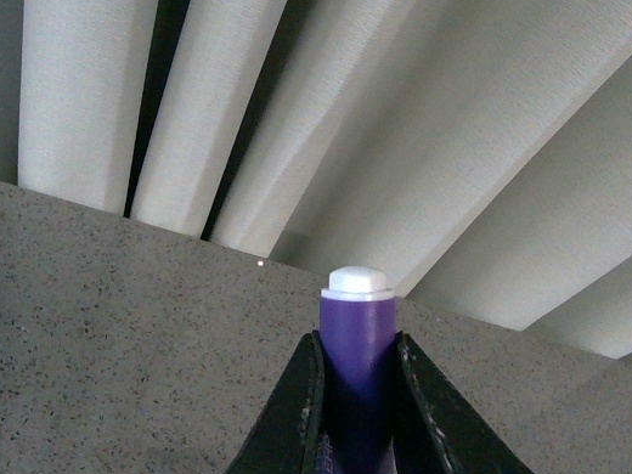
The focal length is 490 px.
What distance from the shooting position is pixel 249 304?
33.2 cm

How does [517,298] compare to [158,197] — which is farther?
[517,298]

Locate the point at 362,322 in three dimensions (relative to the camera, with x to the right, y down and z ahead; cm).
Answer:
(0.8, 1.6, 8.8)

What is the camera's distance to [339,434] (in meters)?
0.088

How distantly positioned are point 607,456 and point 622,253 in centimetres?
16.7

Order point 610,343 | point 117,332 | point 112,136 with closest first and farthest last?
point 117,332 < point 112,136 < point 610,343

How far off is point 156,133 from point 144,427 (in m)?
0.172

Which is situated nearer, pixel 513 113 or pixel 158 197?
pixel 513 113

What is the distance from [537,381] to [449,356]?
0.094 m

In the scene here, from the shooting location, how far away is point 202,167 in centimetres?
31.1

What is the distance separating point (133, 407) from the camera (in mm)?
248

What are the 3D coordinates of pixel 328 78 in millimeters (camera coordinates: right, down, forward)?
(7, -85, 261)

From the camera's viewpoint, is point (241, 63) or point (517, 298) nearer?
point (241, 63)

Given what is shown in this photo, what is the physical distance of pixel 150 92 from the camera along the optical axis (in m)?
0.295

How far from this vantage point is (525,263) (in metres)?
0.406

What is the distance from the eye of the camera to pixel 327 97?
10.53 inches

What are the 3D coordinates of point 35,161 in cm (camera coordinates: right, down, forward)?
(-18.1, -4.9, 31.0)

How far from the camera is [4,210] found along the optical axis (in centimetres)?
29.7

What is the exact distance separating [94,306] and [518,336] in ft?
1.200

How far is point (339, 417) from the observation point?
0.088 meters

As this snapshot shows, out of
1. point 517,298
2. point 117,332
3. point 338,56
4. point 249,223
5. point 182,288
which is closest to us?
point 338,56

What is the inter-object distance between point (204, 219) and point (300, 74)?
136 mm

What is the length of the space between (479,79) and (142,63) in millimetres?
197
